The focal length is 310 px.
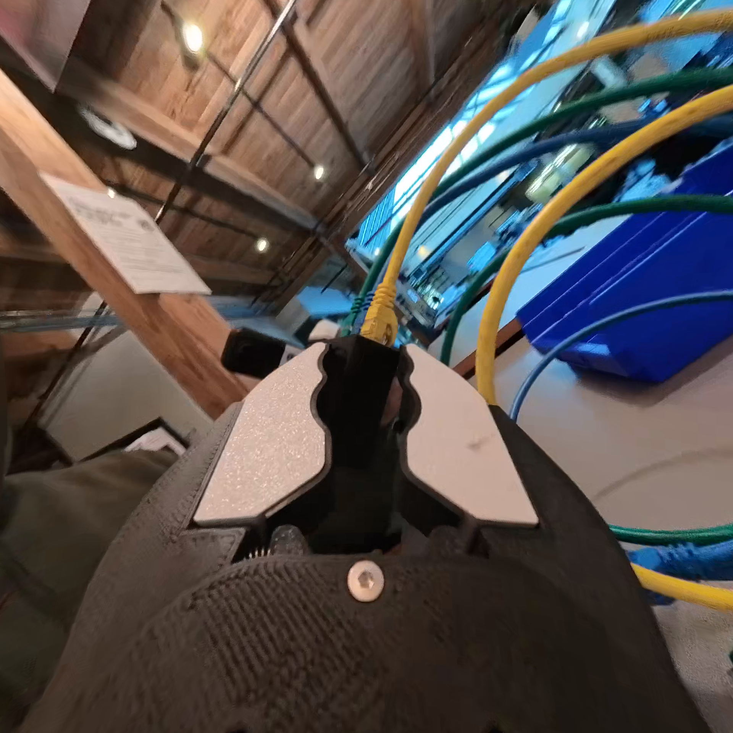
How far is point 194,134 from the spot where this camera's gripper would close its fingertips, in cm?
363.9

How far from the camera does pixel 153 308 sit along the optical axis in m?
0.91

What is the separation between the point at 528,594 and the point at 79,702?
0.213ft

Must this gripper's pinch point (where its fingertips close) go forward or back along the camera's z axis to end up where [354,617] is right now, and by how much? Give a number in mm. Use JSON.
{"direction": "back", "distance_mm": 99}

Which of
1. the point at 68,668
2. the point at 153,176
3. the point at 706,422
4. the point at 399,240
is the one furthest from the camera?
the point at 153,176

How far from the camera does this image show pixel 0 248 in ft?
6.95

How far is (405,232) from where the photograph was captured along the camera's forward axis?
12.8 cm

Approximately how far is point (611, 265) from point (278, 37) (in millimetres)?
3573

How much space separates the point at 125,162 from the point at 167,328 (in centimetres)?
261.3

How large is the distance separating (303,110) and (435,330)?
2826 millimetres

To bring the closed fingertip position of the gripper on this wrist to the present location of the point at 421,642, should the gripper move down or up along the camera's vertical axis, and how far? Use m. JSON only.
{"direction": "down", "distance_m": 0.047}

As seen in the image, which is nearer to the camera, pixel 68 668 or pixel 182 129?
pixel 68 668

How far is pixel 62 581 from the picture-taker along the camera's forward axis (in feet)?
0.84

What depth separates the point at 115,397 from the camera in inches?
130.89

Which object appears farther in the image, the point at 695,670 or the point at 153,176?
the point at 153,176

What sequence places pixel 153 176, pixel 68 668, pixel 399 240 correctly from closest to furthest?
pixel 68 668 < pixel 399 240 < pixel 153 176

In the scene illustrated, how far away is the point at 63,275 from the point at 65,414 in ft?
5.18

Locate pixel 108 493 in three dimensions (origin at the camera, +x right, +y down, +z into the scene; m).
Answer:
(-0.291, 0.143, 0.348)

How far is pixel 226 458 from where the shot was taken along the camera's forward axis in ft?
0.25

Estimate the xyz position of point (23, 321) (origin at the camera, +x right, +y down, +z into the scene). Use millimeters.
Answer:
(-2675, -353, 2401)

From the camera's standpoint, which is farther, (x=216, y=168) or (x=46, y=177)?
(x=216, y=168)

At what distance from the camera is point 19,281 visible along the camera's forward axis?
261.4 cm

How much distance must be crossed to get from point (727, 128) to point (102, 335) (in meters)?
4.41

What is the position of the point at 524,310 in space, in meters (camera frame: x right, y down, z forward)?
(0.246, -0.086, 0.478)

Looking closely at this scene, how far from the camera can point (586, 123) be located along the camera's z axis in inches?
172.59

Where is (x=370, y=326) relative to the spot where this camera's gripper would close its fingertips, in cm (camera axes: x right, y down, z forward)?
(0.2, -0.9, -1.3)

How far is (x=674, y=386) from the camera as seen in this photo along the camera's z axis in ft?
0.89
